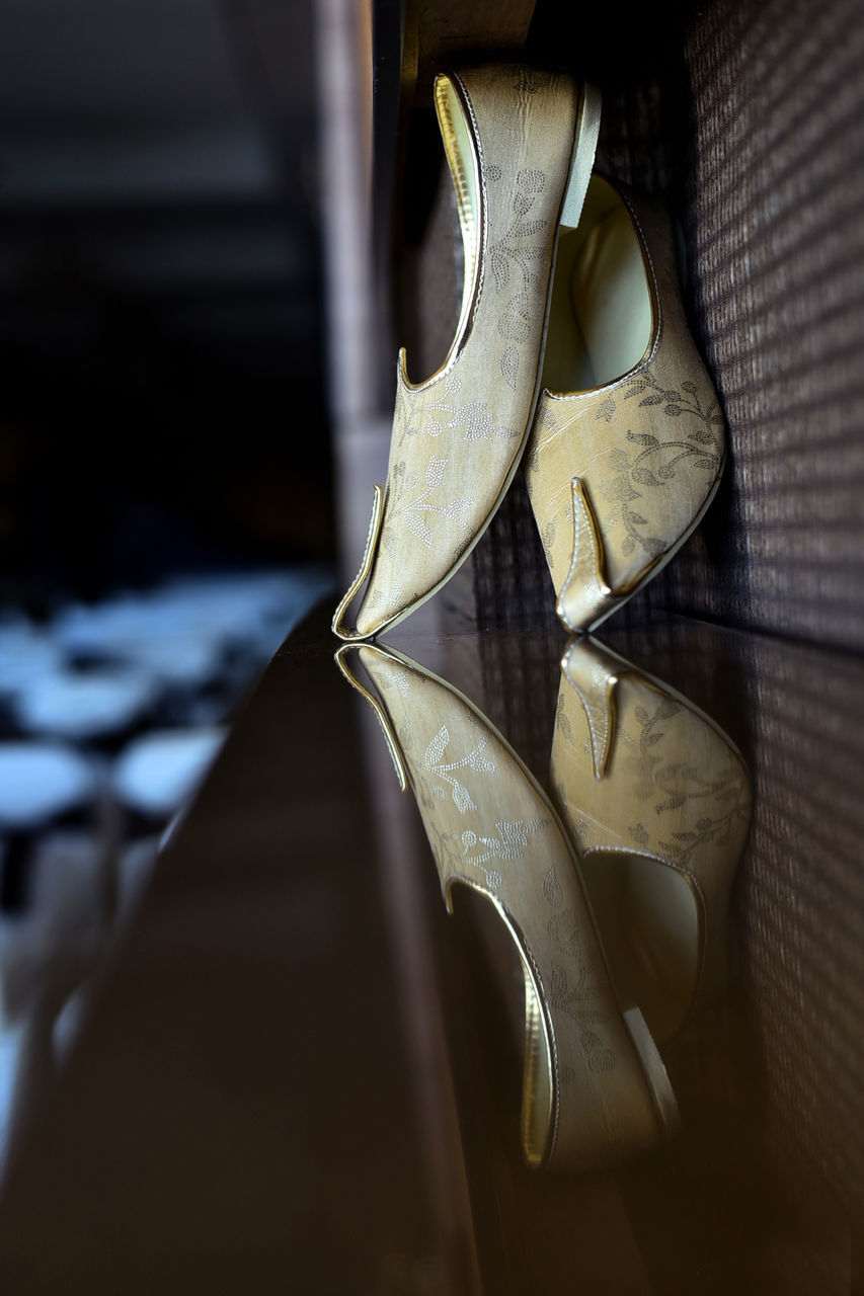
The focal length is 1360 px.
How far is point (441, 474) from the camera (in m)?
0.642
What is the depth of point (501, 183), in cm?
61.8
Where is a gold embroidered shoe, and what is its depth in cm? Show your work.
Location: (493, 333)
Opposite edges: (377, 633), (544, 73)
Apparent size = sqrt((544 - 377)^2 + (633 - 73)^2) = 584 px
Physical size ≈ 27.0 cm
Distance from the camera = focal length * physical size / apparent size = 1360 * 27.0 / 584 = 62.9 cm
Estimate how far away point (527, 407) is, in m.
0.633
